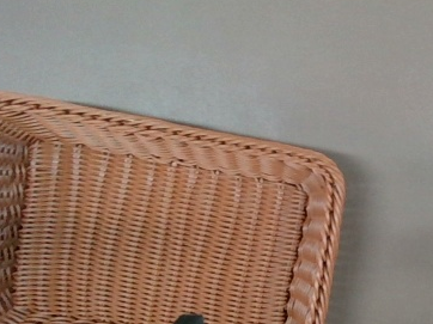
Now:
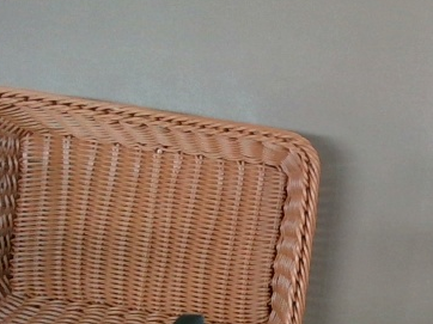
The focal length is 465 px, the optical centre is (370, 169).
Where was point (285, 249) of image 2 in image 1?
[303, 272]
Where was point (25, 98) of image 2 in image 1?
[36, 106]
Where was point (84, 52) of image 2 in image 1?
[99, 57]
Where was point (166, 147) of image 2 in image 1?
[182, 161]
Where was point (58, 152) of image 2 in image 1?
[67, 161]
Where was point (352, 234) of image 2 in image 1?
[373, 259]
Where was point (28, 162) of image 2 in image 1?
[36, 170]
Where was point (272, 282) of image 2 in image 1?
[287, 306]
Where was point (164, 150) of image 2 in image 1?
[179, 163]
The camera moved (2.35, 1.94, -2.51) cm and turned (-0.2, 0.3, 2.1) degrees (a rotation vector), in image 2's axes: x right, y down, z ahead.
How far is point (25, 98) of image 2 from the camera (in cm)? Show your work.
Match in image 1: (36, 106)
Lens distortion: too large to triangulate
Depth ≈ 42.0 cm
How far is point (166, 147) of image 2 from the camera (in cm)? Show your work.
Match in image 1: (182, 161)
Lens distortion: small
With the camera's turn undone = (182, 161) rotated by (0.2, -0.3, -2.1) degrees = (179, 166)
Shift in y = 166 − 147 = 19 px
Pixels from centre = 166 − 169 = -3 px
Depth = (focal length × move down − pixels from centre × move ahead) / shift = (465 × 1.94 − (-3) × (-2.51)) / 19 = (902.1 − 7.53) / 19 = 894.57 / 19 = 47.1 cm
